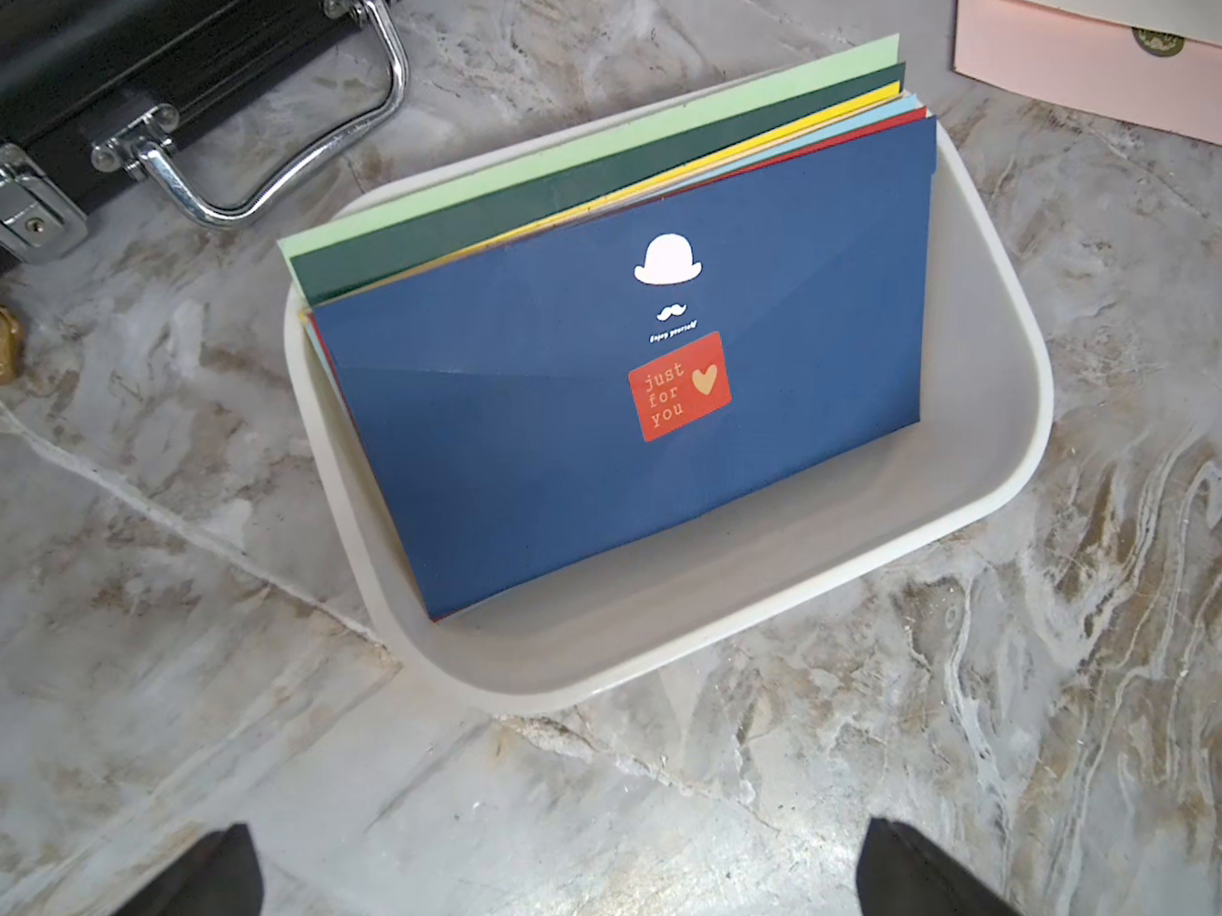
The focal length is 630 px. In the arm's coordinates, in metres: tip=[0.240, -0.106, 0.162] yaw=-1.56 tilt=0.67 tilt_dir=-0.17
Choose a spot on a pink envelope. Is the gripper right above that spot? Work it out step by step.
Pink envelope: at (1131, 95)
Going straight down, the gripper lands at: (503, 720)
Offset right in the image ≈ 0.320 m
Offset up in the image ≈ 0.286 m
Image right, in the arm's axes = (cos(yaw), sin(yaw)) = (cos(-1.56), sin(-1.56)) = (0.011, -1.000)
Image up, in the arm's axes = (-sin(yaw), cos(yaw)) = (1.000, 0.011)
Move = offset right × image right + offset up × image up = 0.320 × (0.011, -1.000) + 0.286 × (1.000, 0.011) = (0.290, -0.317) m
New position = tip + move = (0.240, -0.106) + (0.290, -0.317) = (0.530, -0.423) m
Distance to move = √(0.290² + (-0.317)²) = 0.430 m
Lined up (within 0.02 m)? 0.430 ≥ 0.02, so no
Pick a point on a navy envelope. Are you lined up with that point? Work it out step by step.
Navy envelope: at (548, 464)
Going straight down, the gripper lands at: (503, 720)
Offset right in the image ≈ 0.012 m
Offset up in the image ≈ 0.085 m
Image right, in the arm's axes = (cos(yaw), sin(yaw)) = (cos(-1.56), sin(-1.56)) = (0.011, -1.000)
Image up, in the arm's axes = (-sin(yaw), cos(yaw)) = (1.000, 0.011)
Move = offset right × image right + offset up × image up = 0.012 × (0.011, -1.000) + 0.085 × (1.000, 0.011) = (0.085, -0.011) m
New position = tip + move = (0.240, -0.106) + (0.085, -0.011) = (0.325, -0.117) m
Distance to move = √(0.085² + (-0.011)²) = 0.086 m
Lined up (within 0.02 m)? 0.086 ≥ 0.02, so no
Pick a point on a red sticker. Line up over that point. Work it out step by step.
Red sticker: at (680, 385)
Going straight down, the gripper lands at: (503, 720)
Offset right in the image ≈ 0.059 m
Offset up in the image ≈ 0.112 m
Image right, in the arm's axes = (cos(yaw), sin(yaw)) = (cos(-1.56), sin(-1.56)) = (0.011, -1.000)
Image up, in the arm's axes = (-sin(yaw), cos(yaw)) = (1.000, 0.011)
Move = offset right × image right + offset up × image up = 0.059 × (0.011, -1.000) + 0.112 × (1.000, 0.011) = (0.113, -0.058) m
New position = tip + move = (0.240, -0.106) + (0.113, -0.058) = (0.353, -0.164) m
Distance to move = √(0.113² + (-0.058)²) = 0.127 m
Lined up to begin with (within 0.02 m)? 0.127 ≥ 0.02, so no
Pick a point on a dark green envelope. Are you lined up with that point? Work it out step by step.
Dark green envelope: at (548, 196)
Going straight down, the gripper lands at: (503, 720)
Offset right in the image ≈ 0.009 m
Offset up in the image ≈ 0.161 m
Image right, in the arm's axes = (cos(yaw), sin(yaw)) = (cos(-1.56), sin(-1.56)) = (0.011, -1.000)
Image up, in the arm's axes = (-sin(yaw), cos(yaw)) = (1.000, 0.011)
Move = offset right × image right + offset up × image up = 0.009 × (0.011, -1.000) + 0.161 × (1.000, 0.011) = (0.161, -0.007) m
New position = tip + move = (0.240, -0.106) + (0.161, -0.007) = (0.401, -0.113) m
Distance to move = √(0.161² + (-0.007)²) = 0.161 m
Lined up (within 0.02 m)? 0.161 ≥ 0.02, so no
